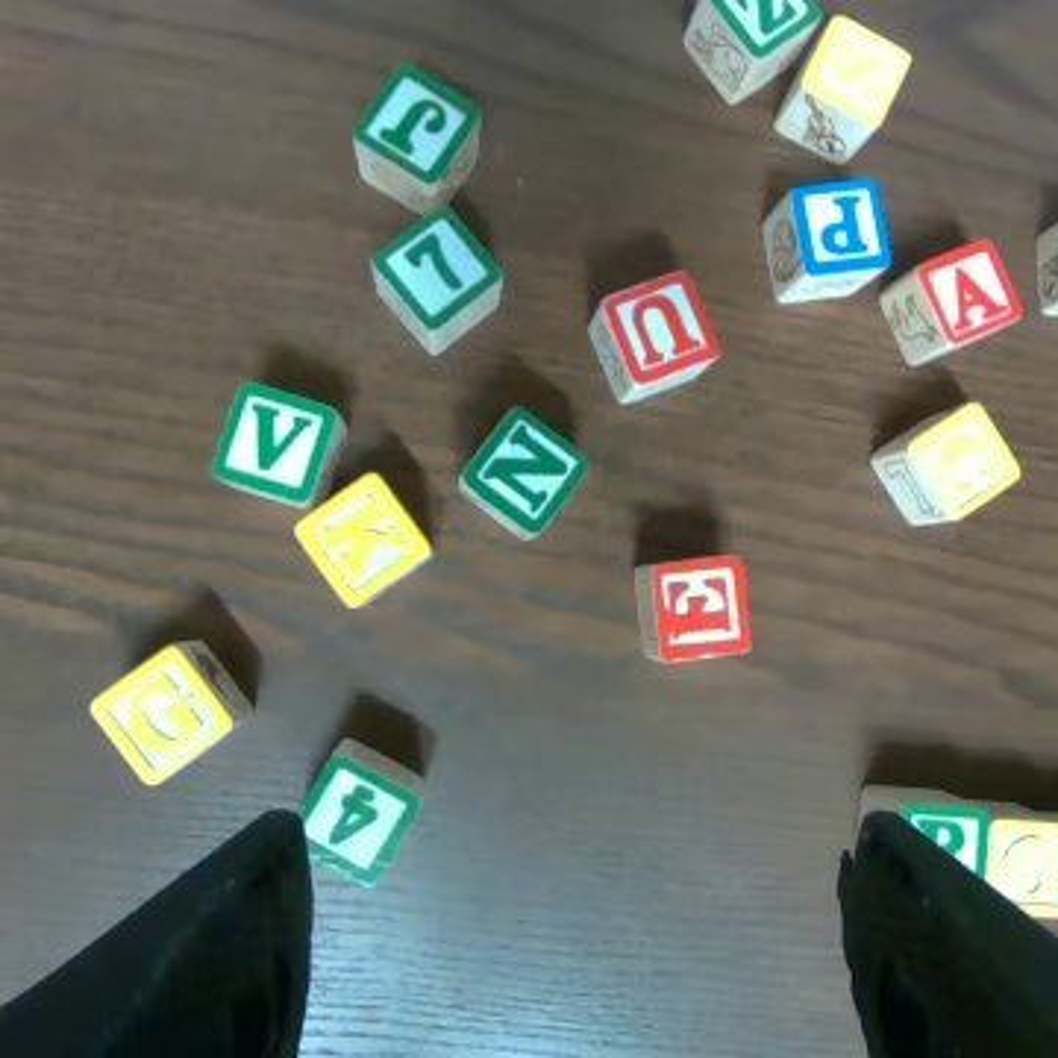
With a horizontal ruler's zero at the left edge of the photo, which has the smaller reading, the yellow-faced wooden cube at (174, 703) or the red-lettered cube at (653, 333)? The yellow-faced wooden cube
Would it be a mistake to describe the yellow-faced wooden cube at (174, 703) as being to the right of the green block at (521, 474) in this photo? Yes
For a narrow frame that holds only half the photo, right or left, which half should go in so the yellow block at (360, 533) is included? Left
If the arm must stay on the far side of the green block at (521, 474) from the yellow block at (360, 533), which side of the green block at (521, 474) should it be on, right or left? Right
